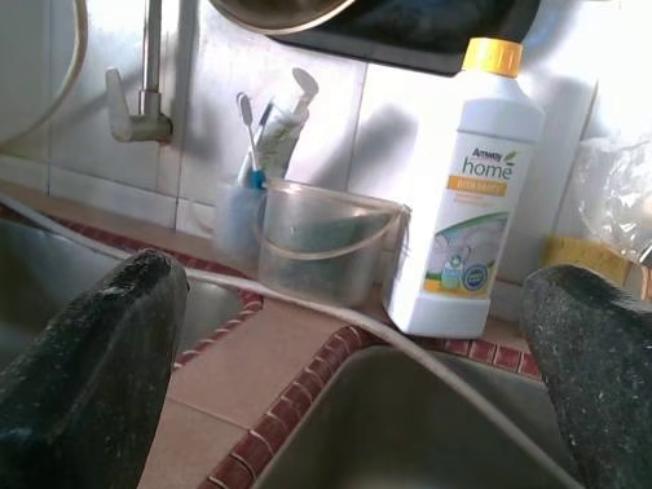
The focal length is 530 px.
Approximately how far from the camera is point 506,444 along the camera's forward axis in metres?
0.411

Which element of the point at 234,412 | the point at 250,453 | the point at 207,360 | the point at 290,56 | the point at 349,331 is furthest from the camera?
the point at 290,56

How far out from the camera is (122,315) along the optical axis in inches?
2.81

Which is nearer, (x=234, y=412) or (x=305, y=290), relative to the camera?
(x=234, y=412)

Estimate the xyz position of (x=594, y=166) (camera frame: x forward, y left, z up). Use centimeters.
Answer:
(39.4, -20.1, 5.8)

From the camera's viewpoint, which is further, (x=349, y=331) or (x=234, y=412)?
(x=349, y=331)

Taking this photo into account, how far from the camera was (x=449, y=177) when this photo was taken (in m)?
0.381

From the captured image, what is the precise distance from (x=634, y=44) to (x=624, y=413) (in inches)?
17.36

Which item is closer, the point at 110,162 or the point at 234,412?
the point at 234,412

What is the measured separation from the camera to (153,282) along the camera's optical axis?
0.084 metres

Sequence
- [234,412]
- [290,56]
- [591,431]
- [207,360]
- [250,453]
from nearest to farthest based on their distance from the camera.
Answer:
[591,431] < [250,453] < [234,412] < [207,360] < [290,56]

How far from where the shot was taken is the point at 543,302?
0.093 m

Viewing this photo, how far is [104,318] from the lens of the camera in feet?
0.228

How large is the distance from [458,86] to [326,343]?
0.213m

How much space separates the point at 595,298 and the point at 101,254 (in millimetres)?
513

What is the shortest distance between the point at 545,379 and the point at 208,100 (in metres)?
0.513

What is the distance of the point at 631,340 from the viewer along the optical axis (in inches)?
2.79

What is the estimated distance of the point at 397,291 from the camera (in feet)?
1.403

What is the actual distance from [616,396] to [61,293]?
576mm

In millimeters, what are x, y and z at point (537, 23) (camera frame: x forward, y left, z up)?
(438, -176, 183)

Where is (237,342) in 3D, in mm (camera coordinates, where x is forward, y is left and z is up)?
(364, 62, -69)

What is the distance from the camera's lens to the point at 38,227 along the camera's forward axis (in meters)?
0.549

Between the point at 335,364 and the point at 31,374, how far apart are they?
0.324 meters
